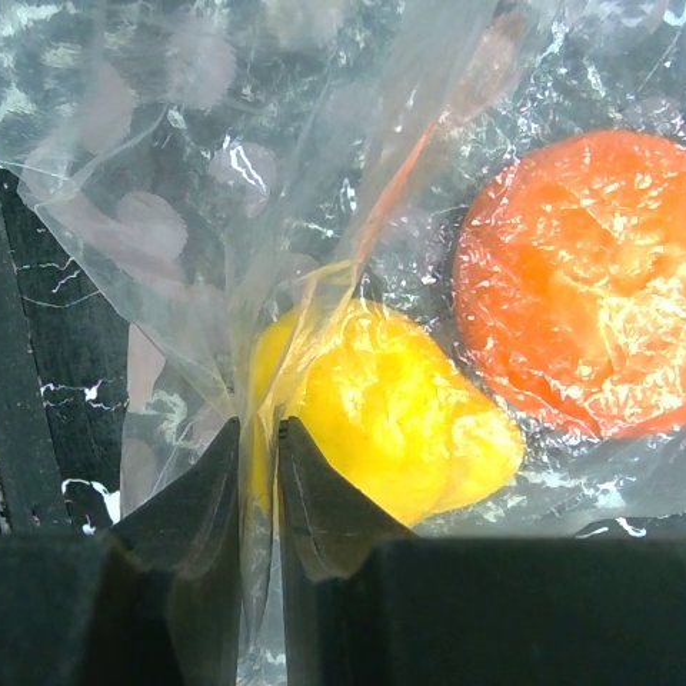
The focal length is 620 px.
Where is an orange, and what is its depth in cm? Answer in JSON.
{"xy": [610, 260], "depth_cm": 15.2}
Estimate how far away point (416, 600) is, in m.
0.033
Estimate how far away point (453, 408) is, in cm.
17.0
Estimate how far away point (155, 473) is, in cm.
23.3
